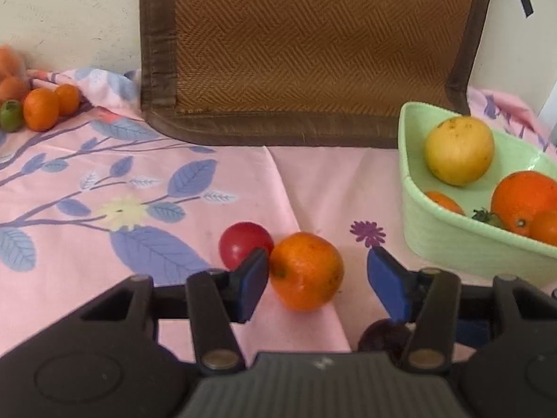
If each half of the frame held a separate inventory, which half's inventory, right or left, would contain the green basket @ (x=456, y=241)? right
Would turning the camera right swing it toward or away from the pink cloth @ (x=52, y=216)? away from
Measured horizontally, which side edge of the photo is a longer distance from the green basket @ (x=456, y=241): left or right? left
